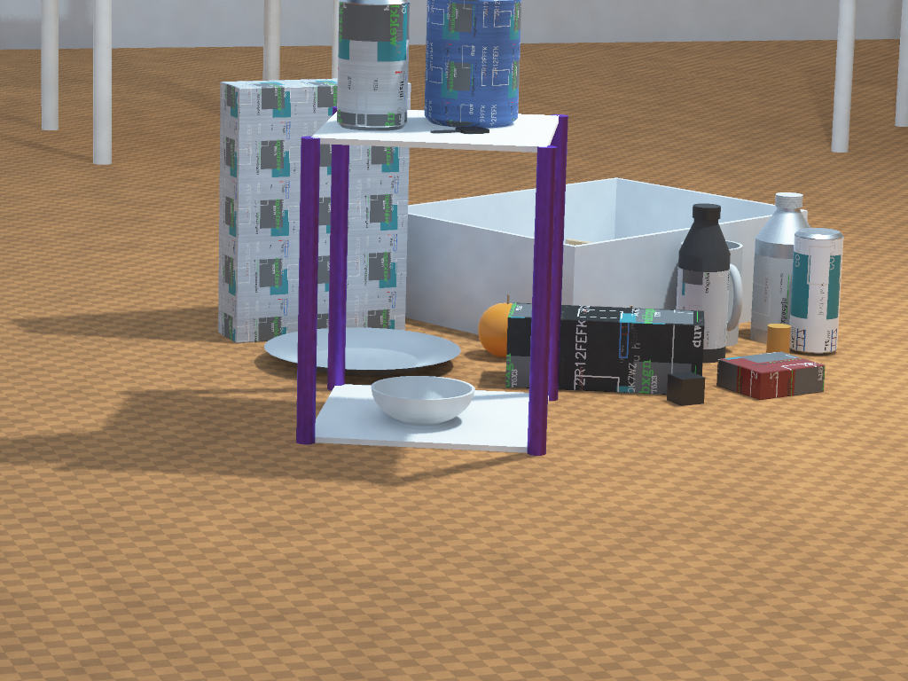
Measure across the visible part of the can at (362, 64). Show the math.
Actual size ~ 6.5 cm
Opposite edges: (337, 64), (407, 65)
Apparent size = sqrt((407 - 337)**2 + (65 - 64)**2) = 70 px
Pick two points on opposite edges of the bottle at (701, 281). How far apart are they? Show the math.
Actual size ~ 5.4 cm
Opposite edges: (678, 281), (728, 283)
Apparent size = sqrt((728 - 678)**2 + (283 - 281)**2) = 50 px
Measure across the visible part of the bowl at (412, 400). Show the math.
Actual size ~ 9.2 cm
Opposite edges: (374, 400), (471, 400)
Apparent size = 471 - 374 = 97 px
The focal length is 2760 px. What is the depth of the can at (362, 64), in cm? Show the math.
Distance from the camera = focal length * actual size / apparent size = 2760 * 6.5 / 70 = 256.3 cm
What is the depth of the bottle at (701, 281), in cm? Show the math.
Distance from the camera = focal length * actual size / apparent size = 2760 * 5.4 / 50 = 298.1 cm
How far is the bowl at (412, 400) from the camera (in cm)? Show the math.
Distance from the camera = focal length * actual size / apparent size = 2760 * 9.2 / 97 = 261.8 cm
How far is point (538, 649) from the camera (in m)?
2.004
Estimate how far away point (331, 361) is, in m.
2.780
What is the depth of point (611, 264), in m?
2.995
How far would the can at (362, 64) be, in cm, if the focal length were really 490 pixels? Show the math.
Distance from the camera = focal length * actual size / apparent size = 490 * 6.5 / 70 = 45.5 cm
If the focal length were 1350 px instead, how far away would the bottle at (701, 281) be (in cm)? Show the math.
Distance from the camera = focal length * actual size / apparent size = 1350 * 5.4 / 50 = 145.8 cm
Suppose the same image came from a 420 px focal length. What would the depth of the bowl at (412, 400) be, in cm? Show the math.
Distance from the camera = focal length * actual size / apparent size = 420 * 9.2 / 97 = 39.8 cm
